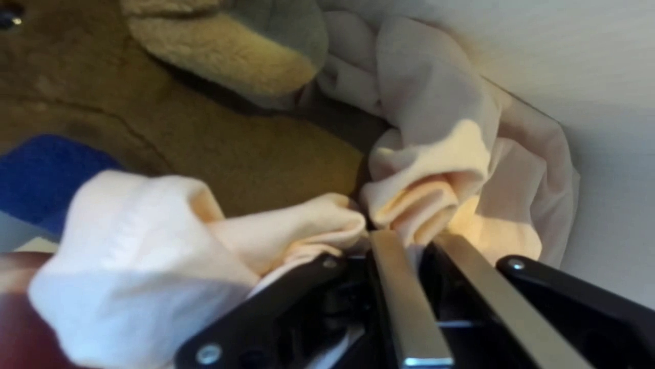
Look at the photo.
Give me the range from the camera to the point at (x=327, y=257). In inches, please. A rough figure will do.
~5 in

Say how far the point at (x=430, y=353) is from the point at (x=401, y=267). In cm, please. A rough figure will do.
~4 cm

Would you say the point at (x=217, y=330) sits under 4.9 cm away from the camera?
no

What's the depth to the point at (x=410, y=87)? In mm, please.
~138 mm

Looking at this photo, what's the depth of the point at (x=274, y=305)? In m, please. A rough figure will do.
~0.10 m

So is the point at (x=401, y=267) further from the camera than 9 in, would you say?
no

